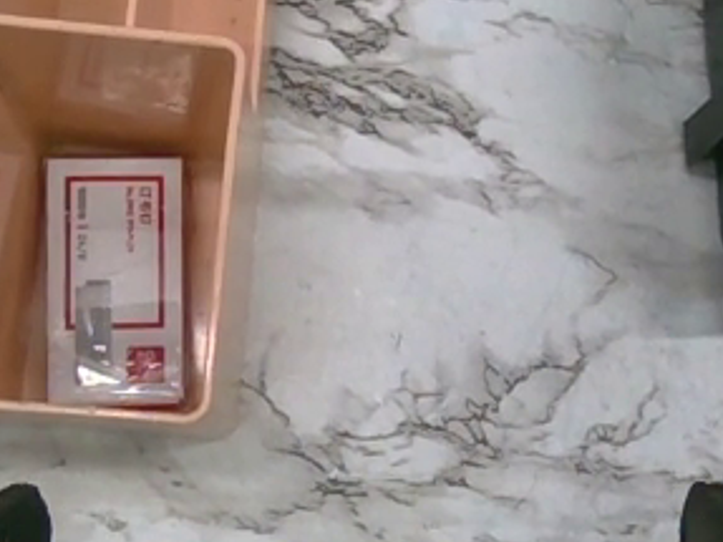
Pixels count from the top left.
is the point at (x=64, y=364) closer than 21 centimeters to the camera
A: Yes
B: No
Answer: B
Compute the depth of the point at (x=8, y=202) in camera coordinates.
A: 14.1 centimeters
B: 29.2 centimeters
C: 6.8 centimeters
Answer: B
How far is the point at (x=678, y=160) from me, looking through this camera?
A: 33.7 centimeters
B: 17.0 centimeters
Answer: A
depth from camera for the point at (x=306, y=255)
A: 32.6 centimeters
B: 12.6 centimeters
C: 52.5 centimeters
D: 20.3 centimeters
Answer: A
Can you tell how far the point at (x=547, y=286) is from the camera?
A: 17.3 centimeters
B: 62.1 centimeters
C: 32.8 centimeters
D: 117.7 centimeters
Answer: C
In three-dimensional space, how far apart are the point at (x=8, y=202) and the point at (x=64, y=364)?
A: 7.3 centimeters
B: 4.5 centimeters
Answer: B
